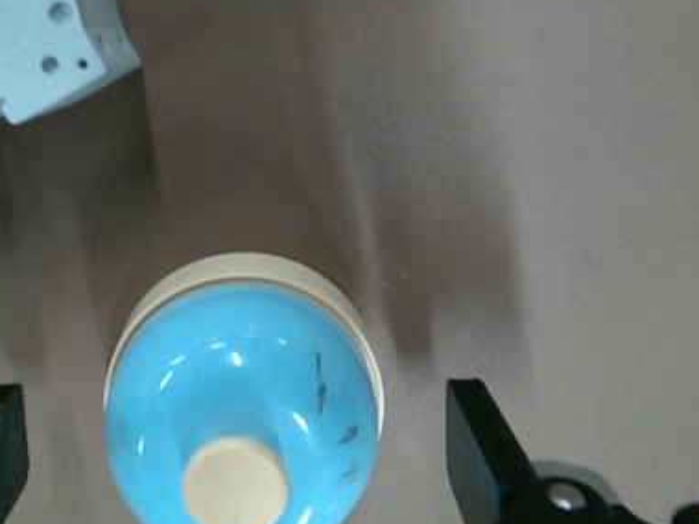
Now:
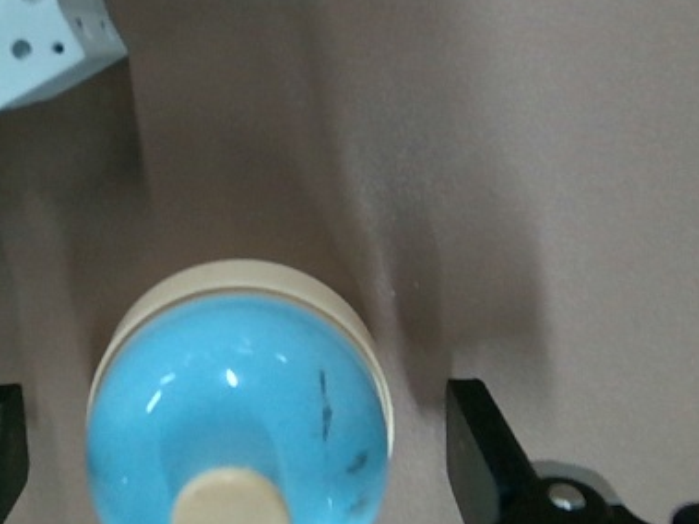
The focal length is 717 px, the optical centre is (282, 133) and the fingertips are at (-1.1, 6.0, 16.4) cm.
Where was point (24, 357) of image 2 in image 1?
[46, 341]
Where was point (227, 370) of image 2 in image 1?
[232, 352]
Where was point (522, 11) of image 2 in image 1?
[502, 24]
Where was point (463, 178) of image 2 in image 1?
[448, 178]
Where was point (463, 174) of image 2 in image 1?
[448, 175]
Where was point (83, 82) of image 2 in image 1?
[103, 89]
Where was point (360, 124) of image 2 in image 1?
[354, 128]
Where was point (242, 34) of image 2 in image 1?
[245, 43]
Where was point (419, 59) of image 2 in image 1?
[407, 68]
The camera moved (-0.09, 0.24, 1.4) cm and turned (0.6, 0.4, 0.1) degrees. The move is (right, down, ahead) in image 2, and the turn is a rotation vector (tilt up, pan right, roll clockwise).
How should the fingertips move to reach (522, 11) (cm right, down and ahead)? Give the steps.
In image 1: (502, 24)
Lens distortion: small
Corrected for the turn = (502, 24) rotated by (-0.6, -0.4, -0.1) degrees = (496, 32)
Disparity in x = 496 - 522 = -26 px
Pixels from centre = 496 - 282 = 214 px
Depth = (focal length * move right - pixels from centre * move ahead) / disparity = (717 * (-0.09) - 214 * 1.4) / (-26) = (-64.53 - 299.6) / (-26) = -364.13 / (-26) = 14.0 cm
Right of the camera = (x - centre x) * depth / focal length = (522 - 282) * 14.0 / 717 = 4.7 cm
Down from the camera = (y - centre y) * depth / focal length = (11 - 133) * 14.0 / 717 = -2.4 cm
From the fingertips = (right, down, depth) - fingertips = (4.7, -2.4, 14.0) - (-1.1, 6.0, 16.4) = (5.8, -8.4, -2.4) cm
If I closed now, would that point be between the fingertips? no
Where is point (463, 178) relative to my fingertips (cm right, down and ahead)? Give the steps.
In image 1: (448, 178)
Lens distortion: small
Corrected for the turn = (448, 178) rotated by (-0.6, -0.4, -0.1) degrees = (443, 185)
Disparity in x = 443 - 463 = -20 px
Pixels from centre = 443 - 282 = 161 px
Depth = (focal length * move right - pixels from centre * move ahead) / disparity = (717 * (-0.09) - 161 * 1.4) / (-20) = (-64.53 - 225.4) / (-20) = -289.93 / (-20) = 14.5 cm
Right of the camera = (x - centre x) * depth / focal length = (463 - 282) * 14.5 / 717 = 3.7 cm
Down from the camera = (y - centre y) * depth / focal length = (178 - 133) * 14.5 / 717 = 0.9 cm
From the fingertips = (right, down, depth) - fingertips = (3.7, 0.9, 14.5) - (-1.1, 6.0, 16.4) = (4.8, -5.1, -1.9) cm
If I closed now, would that point be between the fingertips? no
